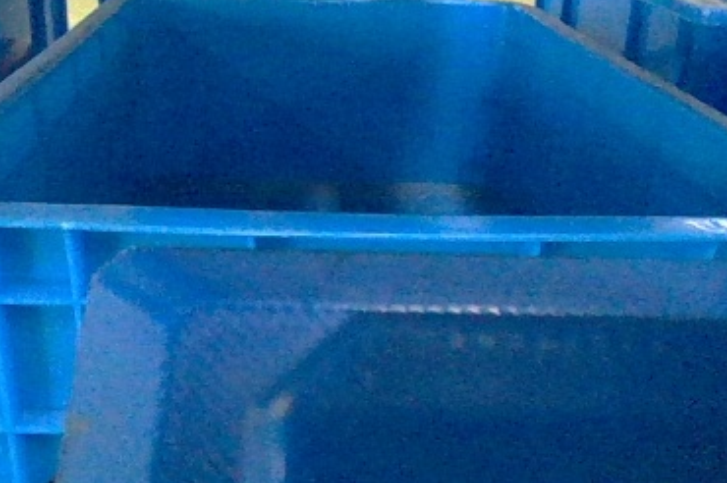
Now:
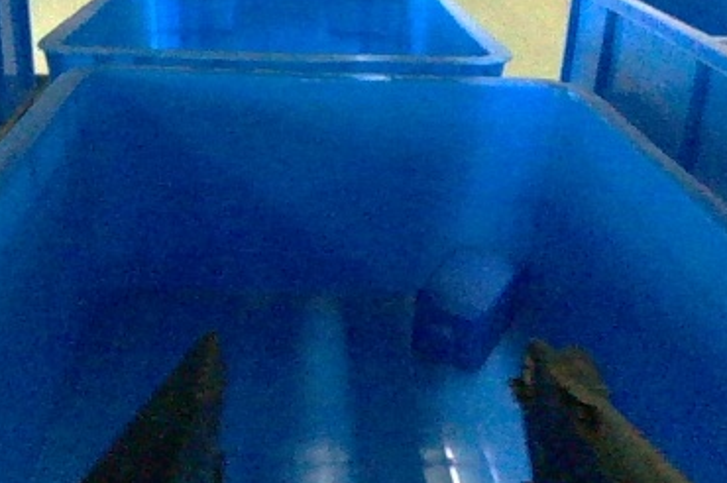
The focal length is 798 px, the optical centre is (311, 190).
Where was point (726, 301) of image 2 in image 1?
[608, 107]
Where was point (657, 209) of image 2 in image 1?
[570, 64]
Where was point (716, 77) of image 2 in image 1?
[644, 8]
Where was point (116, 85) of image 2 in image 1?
[156, 4]
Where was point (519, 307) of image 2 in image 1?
[481, 182]
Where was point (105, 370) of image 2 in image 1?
hidden
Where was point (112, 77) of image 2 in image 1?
out of view
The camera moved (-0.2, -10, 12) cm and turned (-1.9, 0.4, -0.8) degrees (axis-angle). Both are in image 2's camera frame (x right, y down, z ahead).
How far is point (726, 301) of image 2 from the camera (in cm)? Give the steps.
Same point in image 1: (608, 107)
Lens distortion: small
Without the rotation = (608, 107) rotated by (1.9, -0.4, 0.8) degrees = (604, 85)
Shift in y = 85 - 301 = -216 px
Pixels from centre = 85 - 190 = -105 px
Depth = (focal length * move down - pixels from centre * move ahead) / shift = (798 * (-10) - (-105) * 12) / (-216) = (-7980 - (-1260)) / (-216) = -6720 / (-216) = 31.1 cm
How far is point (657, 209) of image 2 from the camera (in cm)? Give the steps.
Same point in image 1: (570, 64)
Lens distortion: small
Without the rotation = (570, 64) rotated by (1.9, -0.4, 0.8) degrees = (567, 41)
Shift in y = 41 - 209 = -168 px
Pixels from centre = 41 - 190 = -149 px
Depth = (focal length * move down - pixels from centre * move ahead) / shift = (798 * (-10) - (-149) * 12) / (-168) = (-7980 - (-1788)) / (-168) = -6192 / (-168) = 36.9 cm
